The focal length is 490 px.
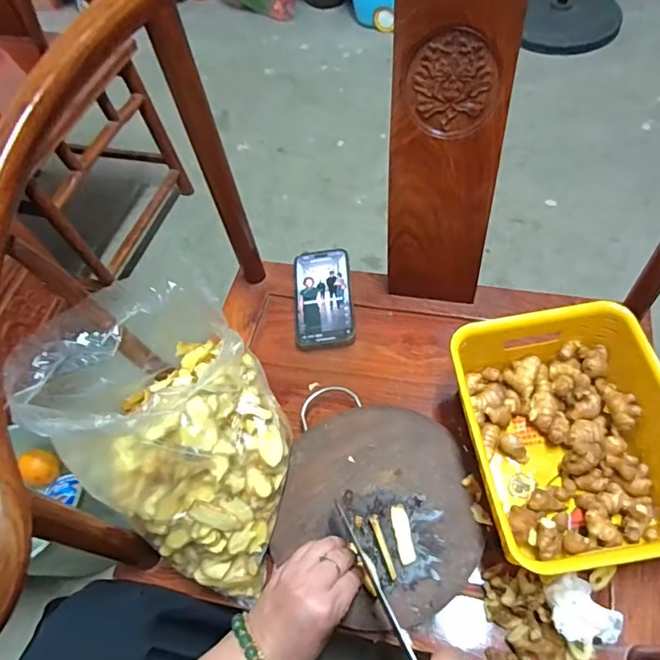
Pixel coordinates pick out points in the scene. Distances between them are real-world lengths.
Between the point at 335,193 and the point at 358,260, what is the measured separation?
26.9 centimetres

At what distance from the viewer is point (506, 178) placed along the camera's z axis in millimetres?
1339

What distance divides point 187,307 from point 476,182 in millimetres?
343

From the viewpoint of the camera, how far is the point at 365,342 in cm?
64.5

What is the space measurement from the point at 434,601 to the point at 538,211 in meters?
1.092

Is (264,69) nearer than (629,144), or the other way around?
(629,144)

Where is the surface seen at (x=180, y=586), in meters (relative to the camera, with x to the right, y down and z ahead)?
(-0.160, 0.280, 0.516)

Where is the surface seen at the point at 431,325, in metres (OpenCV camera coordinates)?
(0.138, -0.002, 0.645)

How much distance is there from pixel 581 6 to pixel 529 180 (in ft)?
2.696

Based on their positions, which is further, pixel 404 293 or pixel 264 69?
pixel 264 69

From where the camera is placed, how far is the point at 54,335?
47.3 centimetres

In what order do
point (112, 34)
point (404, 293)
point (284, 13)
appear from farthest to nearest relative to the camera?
point (284, 13)
point (404, 293)
point (112, 34)

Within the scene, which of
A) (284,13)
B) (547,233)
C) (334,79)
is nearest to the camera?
(547,233)

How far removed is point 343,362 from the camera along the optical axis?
63.4 centimetres

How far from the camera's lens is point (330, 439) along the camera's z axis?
53.2cm

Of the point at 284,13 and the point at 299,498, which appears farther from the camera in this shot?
the point at 284,13

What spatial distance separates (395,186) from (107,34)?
298 mm

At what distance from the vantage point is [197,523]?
45.3cm

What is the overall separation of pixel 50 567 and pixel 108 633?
47.2cm

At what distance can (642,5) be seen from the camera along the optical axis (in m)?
1.757

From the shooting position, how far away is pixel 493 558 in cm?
46.9

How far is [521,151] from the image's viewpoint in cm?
140.5

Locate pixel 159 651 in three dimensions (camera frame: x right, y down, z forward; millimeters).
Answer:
(-135, 258, 376)
